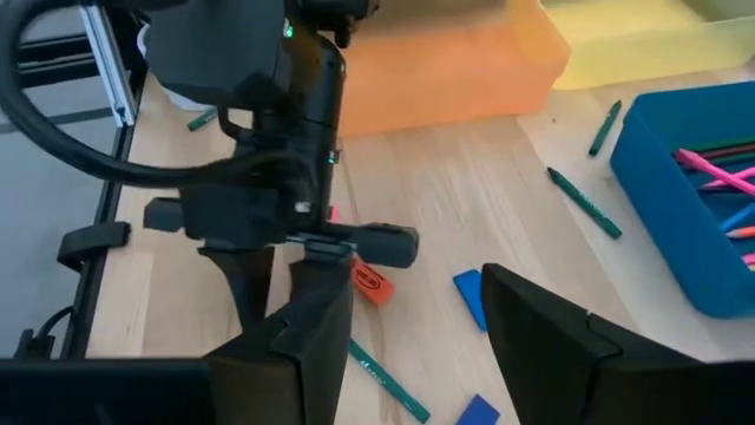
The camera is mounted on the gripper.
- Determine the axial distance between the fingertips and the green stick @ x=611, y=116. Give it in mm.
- 314 millimeters in the pointing direction.
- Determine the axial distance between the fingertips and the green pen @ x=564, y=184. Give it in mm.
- 244 millimeters in the pointing direction.
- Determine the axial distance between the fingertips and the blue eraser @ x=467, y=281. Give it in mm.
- 173 millimeters in the pointing direction.
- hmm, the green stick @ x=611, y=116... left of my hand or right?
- Pretty sure it's right.
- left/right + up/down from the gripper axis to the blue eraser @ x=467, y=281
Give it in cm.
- Shift 6 centimeters right and 10 centimeters down.
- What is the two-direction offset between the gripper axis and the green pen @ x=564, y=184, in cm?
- It's 16 centimeters right and 4 centimeters down.
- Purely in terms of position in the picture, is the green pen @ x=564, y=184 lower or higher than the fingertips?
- The green pen @ x=564, y=184 is higher in the picture.
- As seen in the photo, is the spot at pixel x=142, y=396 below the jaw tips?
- Yes.
